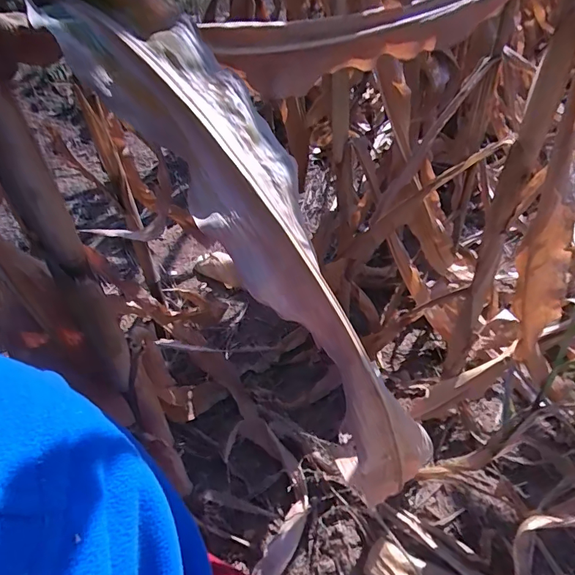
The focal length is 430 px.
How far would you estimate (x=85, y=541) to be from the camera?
0.143 m

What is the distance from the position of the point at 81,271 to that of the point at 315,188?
1.286 meters

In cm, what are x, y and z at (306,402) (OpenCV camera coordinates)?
(4.1, 24.8, 92.9)

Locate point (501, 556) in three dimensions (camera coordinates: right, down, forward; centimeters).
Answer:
(34.2, 43.1, 69.1)

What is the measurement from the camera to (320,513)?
74.7cm

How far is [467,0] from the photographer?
34.6 cm

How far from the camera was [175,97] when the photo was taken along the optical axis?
23.8 cm

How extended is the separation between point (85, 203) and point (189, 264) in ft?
2.133

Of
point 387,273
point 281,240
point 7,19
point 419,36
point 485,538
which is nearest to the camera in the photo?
point 281,240

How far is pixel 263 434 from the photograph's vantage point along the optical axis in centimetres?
85.7

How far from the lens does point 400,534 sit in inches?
27.42

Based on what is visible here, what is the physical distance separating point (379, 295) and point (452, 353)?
0.388m

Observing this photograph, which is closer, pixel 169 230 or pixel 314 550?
pixel 314 550

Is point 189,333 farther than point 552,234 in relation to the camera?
Yes

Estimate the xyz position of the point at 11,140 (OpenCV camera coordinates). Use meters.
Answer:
(-0.187, -0.100, 0.292)

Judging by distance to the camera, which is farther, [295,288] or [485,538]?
[485,538]

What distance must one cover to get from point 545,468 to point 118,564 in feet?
2.619

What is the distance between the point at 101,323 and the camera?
401 mm

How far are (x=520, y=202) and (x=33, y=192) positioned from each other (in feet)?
1.805

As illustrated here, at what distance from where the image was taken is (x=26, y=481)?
0.137 m

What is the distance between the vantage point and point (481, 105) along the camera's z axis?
121.6cm

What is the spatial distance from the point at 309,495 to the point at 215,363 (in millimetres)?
387

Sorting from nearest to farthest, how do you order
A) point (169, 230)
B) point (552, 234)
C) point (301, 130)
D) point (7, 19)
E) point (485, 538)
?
point (7, 19), point (552, 234), point (485, 538), point (301, 130), point (169, 230)
